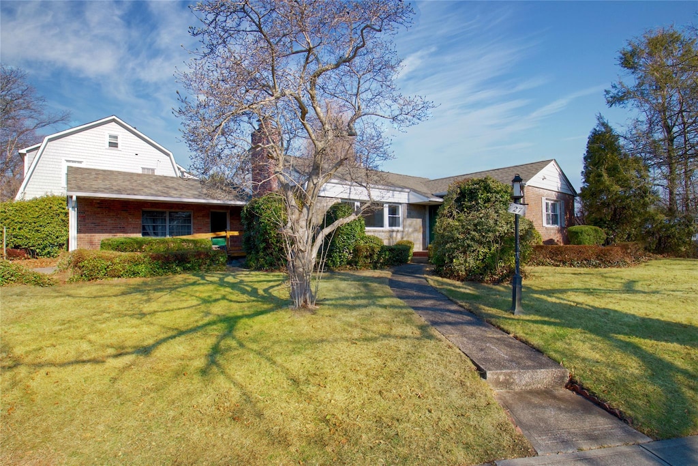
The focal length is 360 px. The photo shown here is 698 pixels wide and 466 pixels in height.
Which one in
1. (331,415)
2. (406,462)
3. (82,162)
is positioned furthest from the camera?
(82,162)

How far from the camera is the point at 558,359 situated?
14.6 ft

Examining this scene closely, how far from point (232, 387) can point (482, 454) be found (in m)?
2.41

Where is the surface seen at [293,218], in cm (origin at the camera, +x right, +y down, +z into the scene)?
(-91, -23, 590)

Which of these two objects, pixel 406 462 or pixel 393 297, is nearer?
pixel 406 462

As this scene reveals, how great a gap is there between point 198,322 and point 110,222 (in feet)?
35.3

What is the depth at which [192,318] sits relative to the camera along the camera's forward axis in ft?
18.7

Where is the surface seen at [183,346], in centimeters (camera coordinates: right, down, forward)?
(-210, 143, 459)

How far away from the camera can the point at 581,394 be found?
3.96 meters

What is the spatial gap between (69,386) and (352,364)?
2934 millimetres

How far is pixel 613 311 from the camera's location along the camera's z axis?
255 inches

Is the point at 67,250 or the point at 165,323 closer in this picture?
the point at 165,323

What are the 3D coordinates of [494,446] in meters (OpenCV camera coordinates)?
(1.21, 1.78, 3.01)

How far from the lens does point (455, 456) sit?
2879mm

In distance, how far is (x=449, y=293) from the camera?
26.0 feet

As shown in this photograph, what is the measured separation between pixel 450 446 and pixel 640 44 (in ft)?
79.0

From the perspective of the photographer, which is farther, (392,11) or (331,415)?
(392,11)

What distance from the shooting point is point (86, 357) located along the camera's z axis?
13.8ft

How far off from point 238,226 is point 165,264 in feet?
22.5

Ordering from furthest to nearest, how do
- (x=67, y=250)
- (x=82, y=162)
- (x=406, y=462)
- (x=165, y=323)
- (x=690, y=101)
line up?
(x=82, y=162) > (x=67, y=250) > (x=690, y=101) > (x=165, y=323) > (x=406, y=462)

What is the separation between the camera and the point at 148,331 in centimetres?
504

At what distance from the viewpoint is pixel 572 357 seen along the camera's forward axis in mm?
4531

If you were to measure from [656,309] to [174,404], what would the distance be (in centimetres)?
797
